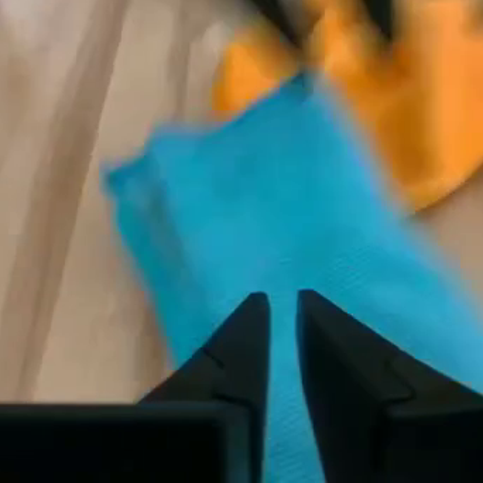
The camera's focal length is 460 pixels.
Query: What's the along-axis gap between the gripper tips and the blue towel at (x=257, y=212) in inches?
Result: roughly 3.1 inches
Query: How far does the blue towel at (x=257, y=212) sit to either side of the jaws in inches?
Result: 0.1 inches to the left
